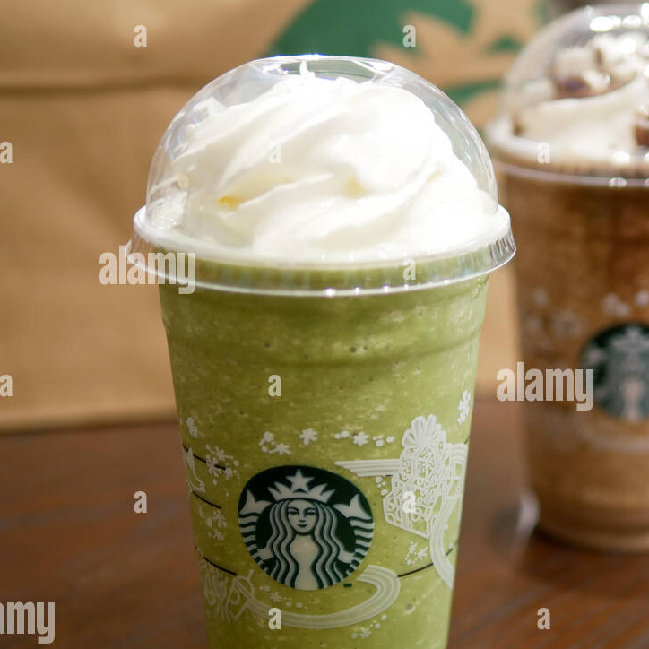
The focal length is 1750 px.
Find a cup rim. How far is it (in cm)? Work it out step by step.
Position in the image: (318, 272)
Endpoints: (129, 259), (506, 263)
Size in the image = sqrt((506 - 129)^2 + (263 - 259)^2) = 377 px
Physical size ≈ 9.8 cm
Distance = focal length * physical size / size in the image = 1750 * 9.8 / 377 = 45.5 cm
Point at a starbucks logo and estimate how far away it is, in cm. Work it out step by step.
Position in the image: (305, 526)
Endpoints: (240, 496), (366, 554)
Size in the image = sqrt((366 - 240)^2 + (554 - 496)^2) = 139 px
Physical size ≈ 3.8 cm
Distance = focal length * physical size / size in the image = 1750 * 3.8 / 139 = 47.8 cm
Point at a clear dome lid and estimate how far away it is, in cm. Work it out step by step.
Position in the image: (324, 177)
Endpoints: (153, 163), (493, 191)
Size in the image = sqrt((493 - 153)^2 + (191 - 163)^2) = 341 px
Physical size ≈ 9.1 cm
Distance = focal length * physical size / size in the image = 1750 * 9.1 / 341 = 46.7 cm
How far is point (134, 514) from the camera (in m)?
0.650
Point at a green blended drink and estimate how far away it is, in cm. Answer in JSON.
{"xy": [324, 379], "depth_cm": 46.5}
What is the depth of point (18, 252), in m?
0.714
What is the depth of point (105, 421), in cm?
74.3
